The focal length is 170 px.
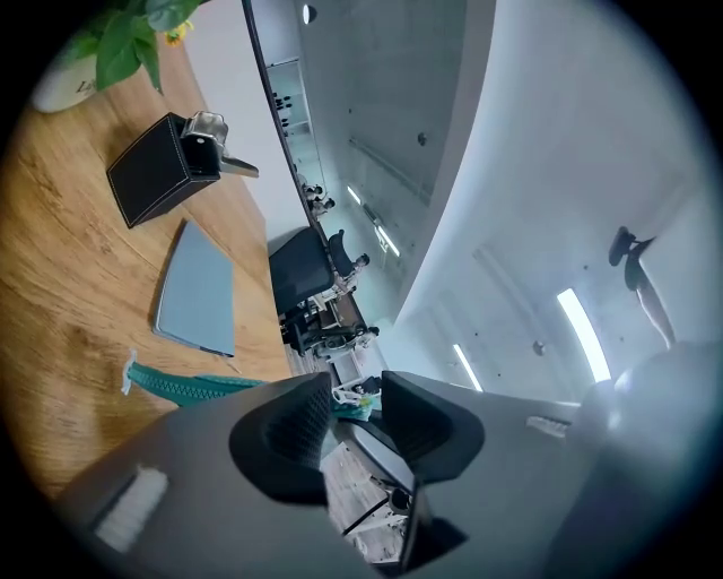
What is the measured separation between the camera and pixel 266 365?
0.35m

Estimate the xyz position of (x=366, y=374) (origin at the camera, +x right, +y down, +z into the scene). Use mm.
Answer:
(110, 2101, 3847)

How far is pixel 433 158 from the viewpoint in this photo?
2247 millimetres

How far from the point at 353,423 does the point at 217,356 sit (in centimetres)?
25.0

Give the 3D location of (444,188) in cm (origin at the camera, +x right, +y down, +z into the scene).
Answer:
(75.6, -91.5, 134.6)

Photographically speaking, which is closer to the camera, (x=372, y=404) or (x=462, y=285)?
(x=372, y=404)

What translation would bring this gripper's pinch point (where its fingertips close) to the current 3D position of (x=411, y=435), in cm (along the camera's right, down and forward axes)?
(1.9, 2.8, -3.5)

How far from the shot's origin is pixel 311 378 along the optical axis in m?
0.10

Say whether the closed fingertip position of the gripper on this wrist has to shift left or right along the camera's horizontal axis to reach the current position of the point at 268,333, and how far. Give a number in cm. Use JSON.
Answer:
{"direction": "left", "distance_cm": 27.0}

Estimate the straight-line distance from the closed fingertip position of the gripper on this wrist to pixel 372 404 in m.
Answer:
0.04

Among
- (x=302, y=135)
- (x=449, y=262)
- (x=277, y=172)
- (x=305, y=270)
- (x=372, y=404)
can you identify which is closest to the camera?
(x=372, y=404)

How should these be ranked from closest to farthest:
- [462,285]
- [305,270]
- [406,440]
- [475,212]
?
[406,440], [305,270], [475,212], [462,285]

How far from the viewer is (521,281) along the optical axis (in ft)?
6.27

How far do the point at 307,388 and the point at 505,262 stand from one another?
2975 mm

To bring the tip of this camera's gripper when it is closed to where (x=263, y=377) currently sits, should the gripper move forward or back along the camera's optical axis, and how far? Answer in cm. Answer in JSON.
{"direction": "forward", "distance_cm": 21.0}

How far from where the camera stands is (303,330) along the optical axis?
1.70 metres

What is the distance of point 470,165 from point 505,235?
139.9 cm

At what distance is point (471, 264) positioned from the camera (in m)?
2.75

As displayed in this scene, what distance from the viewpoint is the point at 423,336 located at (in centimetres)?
439.0

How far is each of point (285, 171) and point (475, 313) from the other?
3729mm

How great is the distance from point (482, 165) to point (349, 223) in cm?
449.5

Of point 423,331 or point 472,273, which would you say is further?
point 423,331

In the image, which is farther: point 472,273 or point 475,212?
point 472,273

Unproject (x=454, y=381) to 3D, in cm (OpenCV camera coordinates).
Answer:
(247.2, 250.8, 389.3)

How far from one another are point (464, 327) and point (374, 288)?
100.17 inches

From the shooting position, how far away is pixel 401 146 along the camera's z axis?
2752 millimetres

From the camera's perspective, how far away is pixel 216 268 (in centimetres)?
28.2
